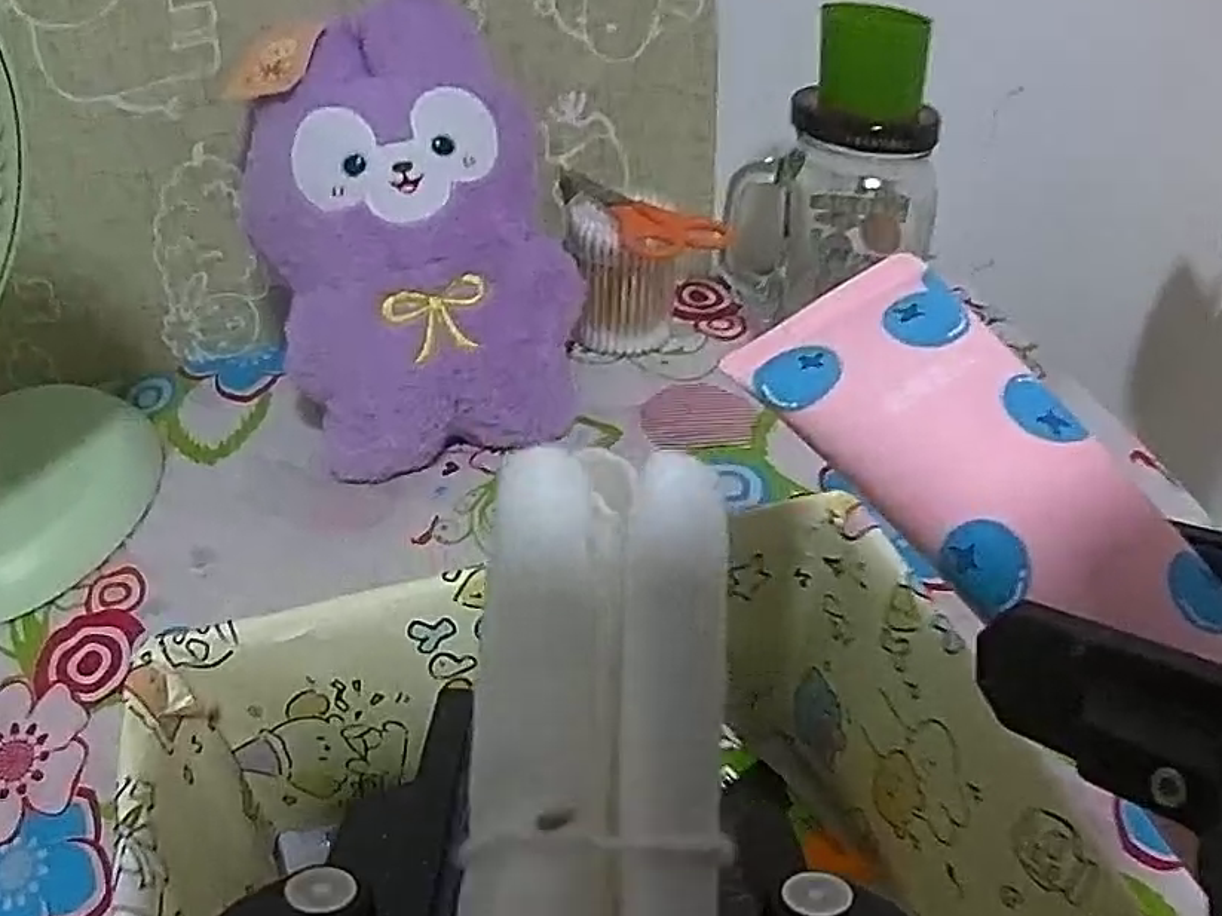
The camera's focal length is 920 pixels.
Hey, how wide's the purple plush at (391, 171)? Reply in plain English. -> The physical width of the purple plush at (391, 171) comes out to 12.2 centimeters.
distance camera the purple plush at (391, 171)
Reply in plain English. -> In camera coordinates, the purple plush at (391, 171) has a depth of 37.4 centimeters.
